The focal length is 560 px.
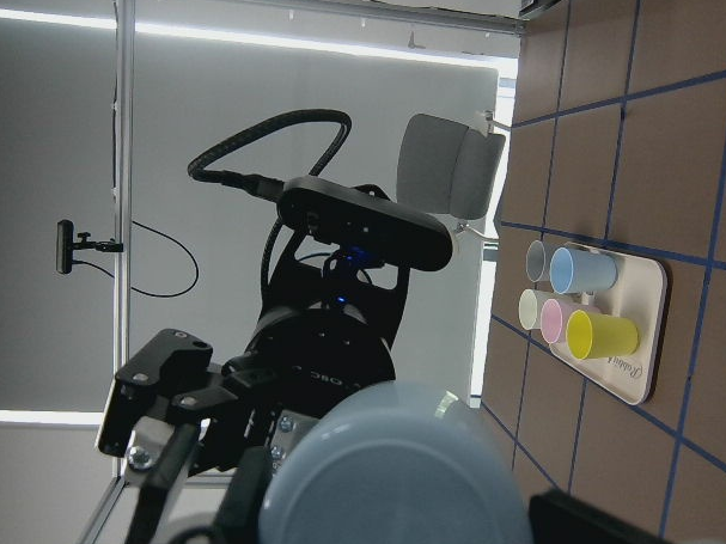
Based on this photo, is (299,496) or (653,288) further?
(653,288)

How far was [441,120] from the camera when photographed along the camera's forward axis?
2.432 m

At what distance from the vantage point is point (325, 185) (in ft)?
0.911

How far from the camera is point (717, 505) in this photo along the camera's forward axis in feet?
2.236

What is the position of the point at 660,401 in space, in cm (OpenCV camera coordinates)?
(42.5, 18.4, 79.4)

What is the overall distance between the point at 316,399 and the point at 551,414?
987 mm

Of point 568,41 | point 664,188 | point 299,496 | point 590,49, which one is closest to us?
point 299,496

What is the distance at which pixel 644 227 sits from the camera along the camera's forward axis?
855mm

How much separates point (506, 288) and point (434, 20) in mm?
670

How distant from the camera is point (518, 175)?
1333mm

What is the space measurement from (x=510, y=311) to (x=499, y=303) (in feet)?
0.240

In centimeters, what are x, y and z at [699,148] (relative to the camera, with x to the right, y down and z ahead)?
(45.2, -16.6, 74.6)

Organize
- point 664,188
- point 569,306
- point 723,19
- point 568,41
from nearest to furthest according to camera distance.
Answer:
point 723,19
point 664,188
point 569,306
point 568,41

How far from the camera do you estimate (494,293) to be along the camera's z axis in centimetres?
144.0

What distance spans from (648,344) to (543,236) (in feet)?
1.355

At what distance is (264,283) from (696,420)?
64.7 centimetres

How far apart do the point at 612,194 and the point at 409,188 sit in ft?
5.173

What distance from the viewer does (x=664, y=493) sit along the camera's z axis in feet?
2.545

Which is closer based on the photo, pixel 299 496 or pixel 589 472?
pixel 299 496

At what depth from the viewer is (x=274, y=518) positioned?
107 mm

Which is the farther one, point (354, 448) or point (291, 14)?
point (291, 14)

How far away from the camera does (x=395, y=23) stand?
1386 mm

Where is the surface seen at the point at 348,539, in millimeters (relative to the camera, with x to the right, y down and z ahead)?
(-3, 50, 104)
